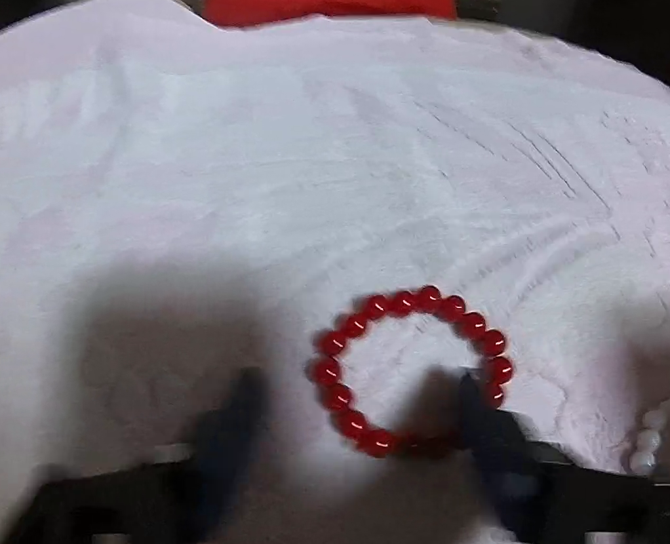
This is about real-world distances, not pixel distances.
The vector from the point at <373, 21> to the point at <27, 413> has a length of 46.3 centimeters.
From where the picture was taken, the point at <602, 52> is about 71.0 centimeters away.
Compared with the point at <372, 428>, the point at <644, 297> is farther from the lens by 3.0 centimeters.
The distance between the lens and the point at <373, 21> is 38.9 centimeters.
Judging by eye, the point at <314, 195> is 19.0 centimeters from the camera.
The camera sees the point at <96, 338> at a depth of 14.3 centimeters.
The distance from the camera to the point at <27, 413> is 12.2 centimeters.
